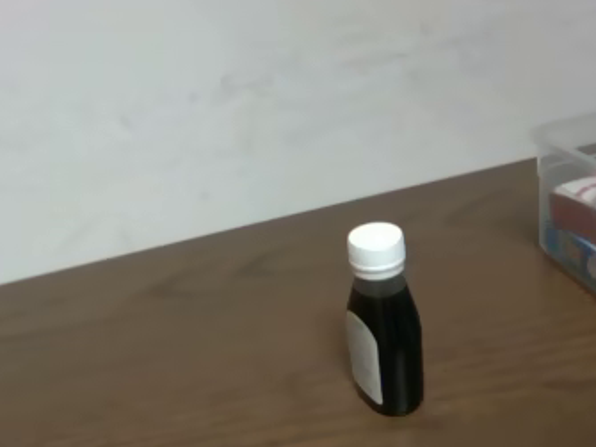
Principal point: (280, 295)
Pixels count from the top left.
Q: where is the bottle relative to the camera? answer as x, y, z in centimetres, using x right, y down, z forward.
A: 5.6, 1.5, 31.3
